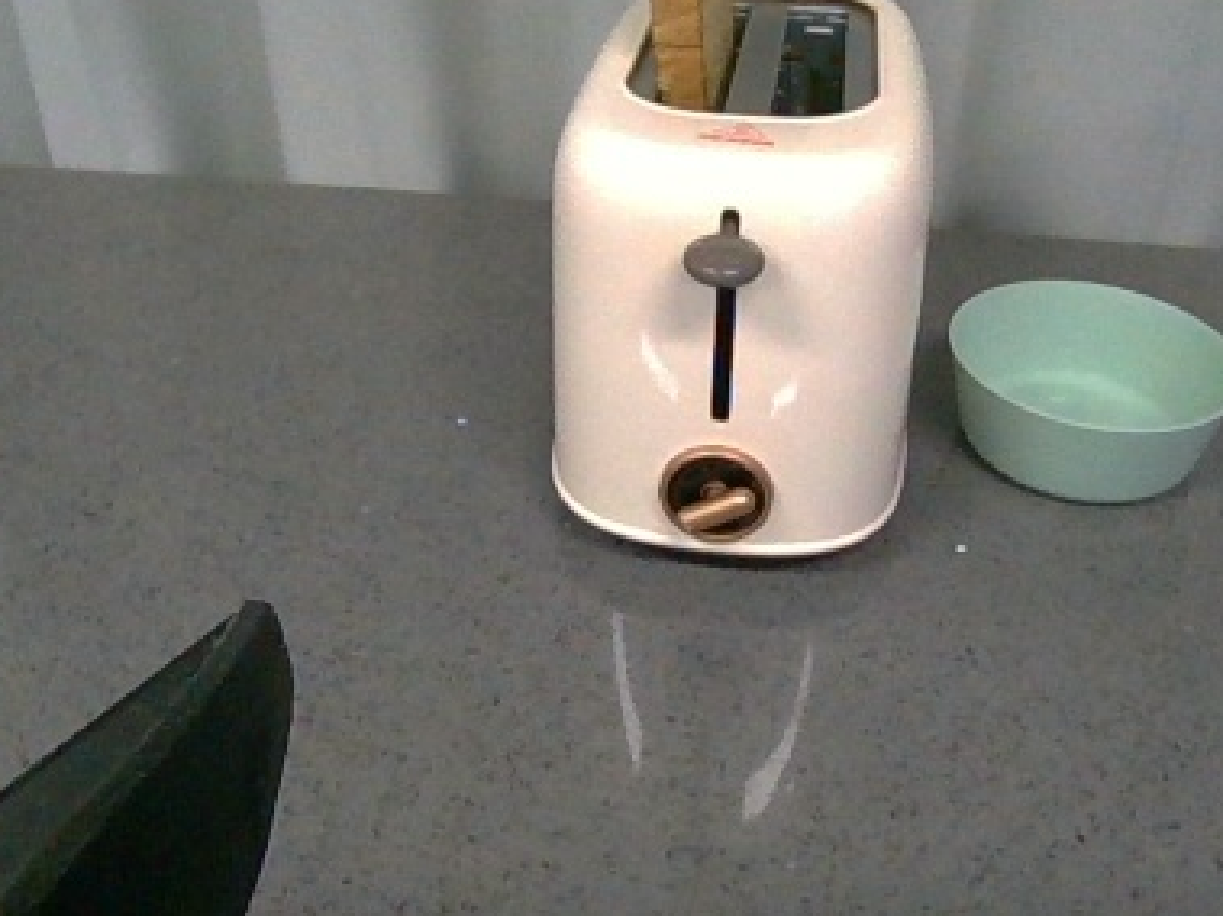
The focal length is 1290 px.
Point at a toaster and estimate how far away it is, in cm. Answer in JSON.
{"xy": [737, 240], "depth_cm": 38.8}
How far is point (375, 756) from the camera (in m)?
0.401
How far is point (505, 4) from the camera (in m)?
0.709
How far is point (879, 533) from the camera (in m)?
0.502
